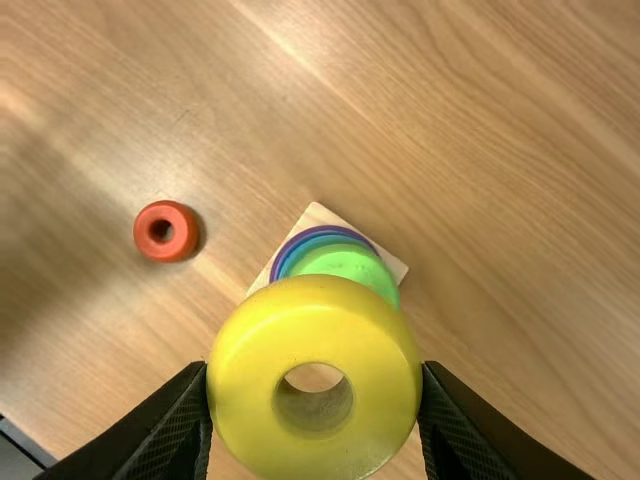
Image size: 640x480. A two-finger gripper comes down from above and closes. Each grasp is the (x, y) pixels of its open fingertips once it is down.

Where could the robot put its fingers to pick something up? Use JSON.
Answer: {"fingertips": [[168, 275], [171, 188]]}

